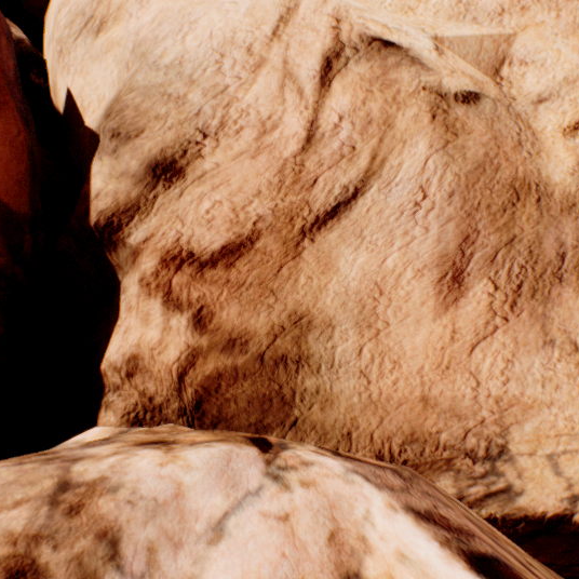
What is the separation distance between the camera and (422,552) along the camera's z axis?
7.69 ft

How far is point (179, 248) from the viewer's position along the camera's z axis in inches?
127

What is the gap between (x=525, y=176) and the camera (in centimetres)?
336

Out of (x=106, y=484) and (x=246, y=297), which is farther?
(x=246, y=297)

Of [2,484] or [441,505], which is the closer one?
[2,484]

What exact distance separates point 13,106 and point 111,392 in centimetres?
292

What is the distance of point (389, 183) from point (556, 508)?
11.0ft

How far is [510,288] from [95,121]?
15.5 ft

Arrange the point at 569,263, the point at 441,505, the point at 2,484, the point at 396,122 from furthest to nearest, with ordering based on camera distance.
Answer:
the point at 569,263 > the point at 396,122 > the point at 441,505 > the point at 2,484

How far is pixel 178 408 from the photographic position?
134 inches

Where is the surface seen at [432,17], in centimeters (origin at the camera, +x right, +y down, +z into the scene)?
(166, -316, 392)

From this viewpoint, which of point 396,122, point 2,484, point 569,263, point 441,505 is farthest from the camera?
point 569,263

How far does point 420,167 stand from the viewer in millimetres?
3013

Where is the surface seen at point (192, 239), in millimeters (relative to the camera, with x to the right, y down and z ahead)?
(-914, -478, 3222)

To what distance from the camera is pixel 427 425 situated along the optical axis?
324 centimetres

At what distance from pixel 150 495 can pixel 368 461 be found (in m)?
1.89

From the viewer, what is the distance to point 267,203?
3.23 meters

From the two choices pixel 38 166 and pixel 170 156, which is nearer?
pixel 170 156

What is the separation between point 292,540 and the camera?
2101 mm

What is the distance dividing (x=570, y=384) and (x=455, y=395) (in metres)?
1.07

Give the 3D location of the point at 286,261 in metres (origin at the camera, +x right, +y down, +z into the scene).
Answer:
(-0.03, -0.27, 3.27)

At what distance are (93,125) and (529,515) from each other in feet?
19.8

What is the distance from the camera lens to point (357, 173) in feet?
10.4
